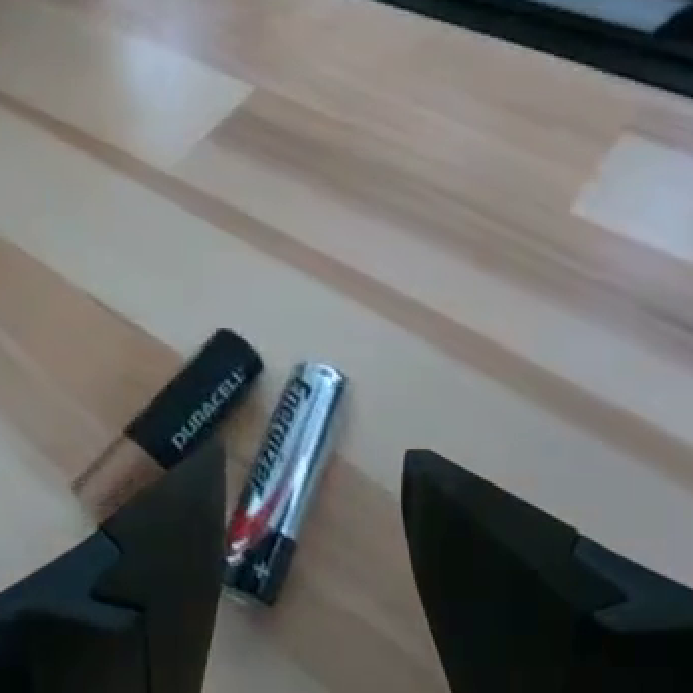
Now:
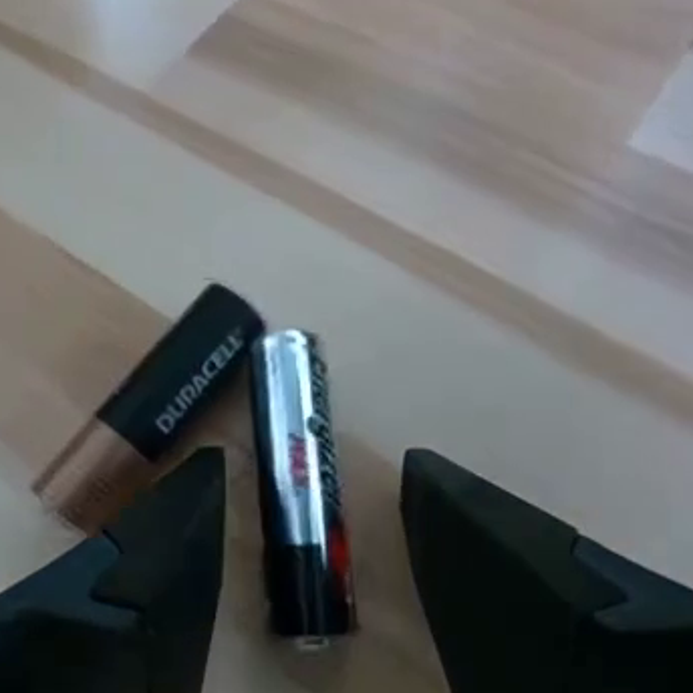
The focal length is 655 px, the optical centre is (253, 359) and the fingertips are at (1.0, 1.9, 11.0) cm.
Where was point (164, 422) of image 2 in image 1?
[178, 439]
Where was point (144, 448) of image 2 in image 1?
[162, 460]
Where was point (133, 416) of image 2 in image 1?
[154, 434]
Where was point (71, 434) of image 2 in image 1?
[102, 447]
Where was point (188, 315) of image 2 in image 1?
[199, 355]
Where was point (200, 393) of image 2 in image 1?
[208, 417]
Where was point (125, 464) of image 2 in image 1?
[146, 472]
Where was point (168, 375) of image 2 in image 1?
[182, 402]
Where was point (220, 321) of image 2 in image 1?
[226, 360]
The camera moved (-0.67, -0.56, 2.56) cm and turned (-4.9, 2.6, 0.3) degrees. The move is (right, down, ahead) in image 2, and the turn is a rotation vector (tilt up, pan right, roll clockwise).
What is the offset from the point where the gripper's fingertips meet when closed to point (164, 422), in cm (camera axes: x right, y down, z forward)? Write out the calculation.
Match in image 1: (178, 439)
Lens distortion: small
Corrected for the turn = (178, 439) rotated by (4.9, -2.6, -0.3) degrees = (149, 383)
Shift in y = 383 - 422 = -39 px
Pixels from centre = 383 - 359 = 24 px
Depth = (focal length · move down - pixels from centre · move ahead) / shift = (655 · (-0.56) - 24 · 2.56) / (-39) = (-366.8 - 61.44) / (-39) = -428.24 / (-39) = 11.0 cm
Right of the camera = (x - centre x) · depth / focal length = (164 - 253) · 11.0 / 655 = -1.5 cm
Down from the camera = (y - centre y) · depth / focal length = (422 - 359) · 11.0 / 655 = 1.1 cm
From the fingertips = (right, down, depth) - fingertips = (-1.5, 1.1, 11.0) - (1.0, 1.9, 11.0) = (-2.5, -0.8, 0.0) cm
Is that point where the fingertips would close? maybe
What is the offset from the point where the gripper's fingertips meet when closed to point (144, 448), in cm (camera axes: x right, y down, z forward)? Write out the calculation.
Match in image 1: (162, 460)
Lens distortion: small
Corrected for the turn = (162, 460) rotated by (4.9, -2.6, -0.3) degrees = (133, 404)
Shift in y = 404 - 448 = -44 px
Pixels from centre = 404 - 359 = 45 px
Depth = (focal length · move down - pixels from centre · move ahead) / shift = (655 · (-0.56) - 45 · 2.56) / (-44) = (-366.8 - 115.2) / (-44) = -482 / (-44) = 11.0 cm
Right of the camera = (x - centre x) · depth / focal length = (144 - 253) · 11.0 / 655 = -1.8 cm
Down from the camera = (y - centre y) · depth / focal length = (448 - 359) · 11.0 / 655 = 1.5 cm
From the fingertips = (right, down, depth) - fingertips = (-1.8, 1.5, 11.0) - (1.0, 1.9, 11.0) = (-2.8, -0.4, 0.0) cm
Is that point where the fingertips would close? maybe
